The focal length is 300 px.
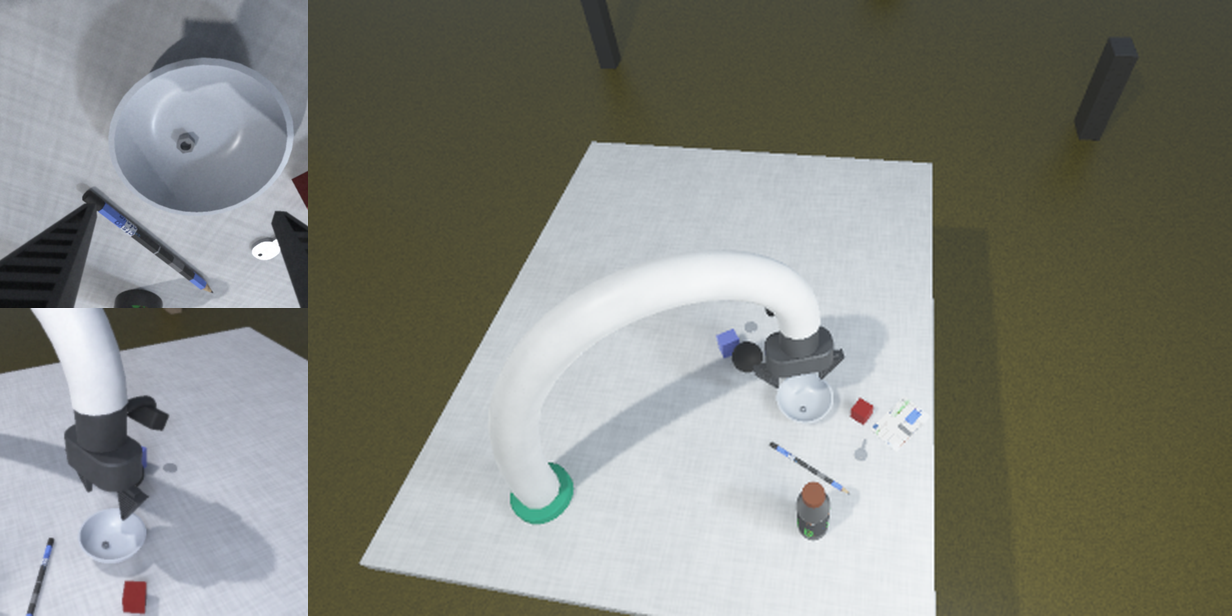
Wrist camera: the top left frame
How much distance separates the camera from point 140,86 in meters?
0.133

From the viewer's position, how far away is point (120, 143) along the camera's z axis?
0.511 ft

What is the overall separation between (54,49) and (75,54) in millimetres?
10

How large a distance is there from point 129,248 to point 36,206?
0.256 feet

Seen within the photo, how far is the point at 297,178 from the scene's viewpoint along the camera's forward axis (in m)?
0.187

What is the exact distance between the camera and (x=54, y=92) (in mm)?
167

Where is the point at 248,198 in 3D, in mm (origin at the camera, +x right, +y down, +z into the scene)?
(53, 25, 164)

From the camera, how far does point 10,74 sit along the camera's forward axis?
16.3cm

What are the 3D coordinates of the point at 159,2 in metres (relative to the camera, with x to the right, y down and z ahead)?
(0.003, -0.071, 0.139)

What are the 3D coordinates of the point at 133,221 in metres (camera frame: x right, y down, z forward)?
(-0.015, 0.049, 0.219)

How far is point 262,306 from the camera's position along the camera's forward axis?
0.272m

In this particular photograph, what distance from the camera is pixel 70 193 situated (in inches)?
8.16

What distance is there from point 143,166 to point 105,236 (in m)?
0.086

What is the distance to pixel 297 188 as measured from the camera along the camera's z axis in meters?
0.181

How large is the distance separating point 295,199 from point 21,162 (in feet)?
0.605

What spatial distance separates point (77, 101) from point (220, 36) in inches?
3.32

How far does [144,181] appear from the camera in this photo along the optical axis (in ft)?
0.563
